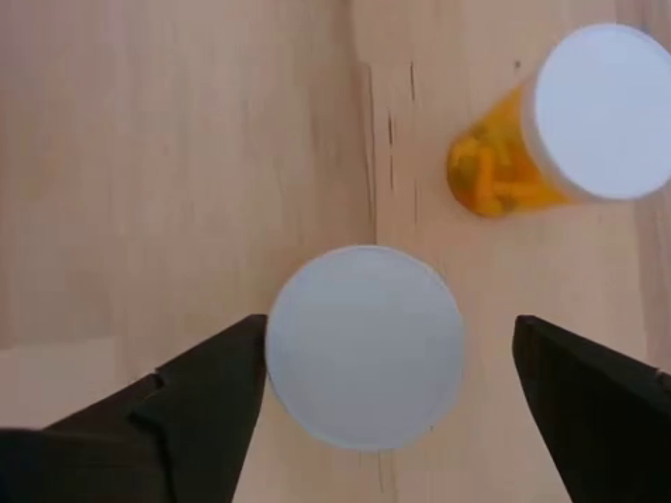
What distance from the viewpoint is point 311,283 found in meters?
0.097

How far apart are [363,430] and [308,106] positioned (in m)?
0.115

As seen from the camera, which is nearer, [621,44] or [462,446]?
[621,44]

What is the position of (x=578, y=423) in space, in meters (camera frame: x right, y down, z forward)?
(0.044, 0.031, 0.079)

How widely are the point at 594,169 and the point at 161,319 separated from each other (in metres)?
0.136

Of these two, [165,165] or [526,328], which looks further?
[165,165]

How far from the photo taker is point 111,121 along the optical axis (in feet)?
0.512

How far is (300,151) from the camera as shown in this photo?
0.539 ft

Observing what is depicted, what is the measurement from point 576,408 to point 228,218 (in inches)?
4.69

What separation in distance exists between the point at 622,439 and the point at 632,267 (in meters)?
0.137

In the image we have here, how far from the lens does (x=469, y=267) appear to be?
6.75 inches

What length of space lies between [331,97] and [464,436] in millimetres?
134

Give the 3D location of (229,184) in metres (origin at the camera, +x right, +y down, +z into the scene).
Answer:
(-0.036, -0.023, 0.160)

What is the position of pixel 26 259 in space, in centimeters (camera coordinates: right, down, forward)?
(-9.9, 0.2, 14.9)

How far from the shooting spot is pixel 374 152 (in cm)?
16.8

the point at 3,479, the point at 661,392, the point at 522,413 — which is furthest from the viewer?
the point at 522,413

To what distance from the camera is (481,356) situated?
16.9 centimetres

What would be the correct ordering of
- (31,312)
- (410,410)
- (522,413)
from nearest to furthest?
(410,410)
(31,312)
(522,413)

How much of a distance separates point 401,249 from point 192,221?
0.074 metres

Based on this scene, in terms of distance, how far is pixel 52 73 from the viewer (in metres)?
0.155

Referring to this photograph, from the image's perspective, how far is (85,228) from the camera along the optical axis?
152mm

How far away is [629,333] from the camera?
178 mm

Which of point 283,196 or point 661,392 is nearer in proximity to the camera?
point 661,392
